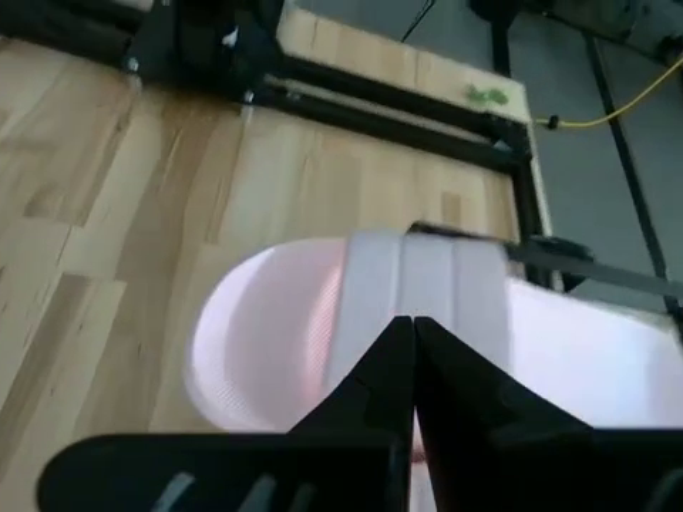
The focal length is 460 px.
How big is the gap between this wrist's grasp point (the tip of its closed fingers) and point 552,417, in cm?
4.9

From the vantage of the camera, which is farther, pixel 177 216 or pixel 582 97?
pixel 582 97

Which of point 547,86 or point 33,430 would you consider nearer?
point 33,430

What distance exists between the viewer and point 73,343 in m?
0.333

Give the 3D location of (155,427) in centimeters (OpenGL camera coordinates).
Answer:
(-12.5, -11.6, -32.0)

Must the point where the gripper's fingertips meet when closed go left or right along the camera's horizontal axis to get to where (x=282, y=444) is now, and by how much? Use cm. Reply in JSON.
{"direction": "left", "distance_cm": 2.3}

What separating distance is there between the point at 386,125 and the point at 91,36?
0.980 feet

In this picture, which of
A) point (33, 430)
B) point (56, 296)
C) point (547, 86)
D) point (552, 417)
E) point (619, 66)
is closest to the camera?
point (552, 417)

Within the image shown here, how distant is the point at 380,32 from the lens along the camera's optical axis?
2147 millimetres

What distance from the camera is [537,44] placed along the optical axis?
2.489m

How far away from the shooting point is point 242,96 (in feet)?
1.526

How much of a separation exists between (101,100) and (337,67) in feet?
0.802

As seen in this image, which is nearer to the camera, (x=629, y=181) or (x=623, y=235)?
(x=623, y=235)

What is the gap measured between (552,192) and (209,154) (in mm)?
1808

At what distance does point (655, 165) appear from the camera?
7.322 feet

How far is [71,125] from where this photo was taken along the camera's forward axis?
0.421 m

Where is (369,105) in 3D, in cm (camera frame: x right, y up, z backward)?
(3.3, 17.0, -52.3)

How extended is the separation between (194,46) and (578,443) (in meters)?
0.484

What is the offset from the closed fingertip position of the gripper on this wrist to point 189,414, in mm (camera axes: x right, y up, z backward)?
(-124, -92, -220)

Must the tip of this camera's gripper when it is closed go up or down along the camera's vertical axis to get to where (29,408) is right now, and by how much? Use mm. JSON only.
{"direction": "down", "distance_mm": 79}

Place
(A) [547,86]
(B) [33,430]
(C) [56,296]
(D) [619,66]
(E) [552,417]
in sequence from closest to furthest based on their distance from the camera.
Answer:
(E) [552,417]
(B) [33,430]
(C) [56,296]
(A) [547,86]
(D) [619,66]

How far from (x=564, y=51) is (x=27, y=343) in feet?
9.632

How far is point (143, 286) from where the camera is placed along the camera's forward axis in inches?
14.39

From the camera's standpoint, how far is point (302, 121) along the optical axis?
0.496 metres

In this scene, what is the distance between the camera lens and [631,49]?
2.796 m

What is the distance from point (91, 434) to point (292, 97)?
1.155 feet

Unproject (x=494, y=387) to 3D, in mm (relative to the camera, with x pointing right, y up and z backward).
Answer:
(23, -20, -68)
